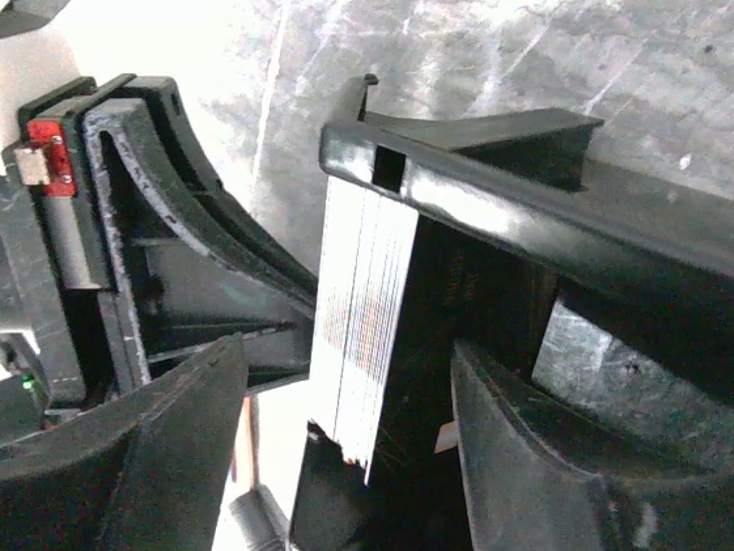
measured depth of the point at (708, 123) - 0.129 m
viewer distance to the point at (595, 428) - 0.087 m
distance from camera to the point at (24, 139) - 0.148 m
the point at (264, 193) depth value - 0.246 m
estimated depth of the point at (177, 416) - 0.096 m
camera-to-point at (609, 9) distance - 0.137 m
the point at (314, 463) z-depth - 0.161 m
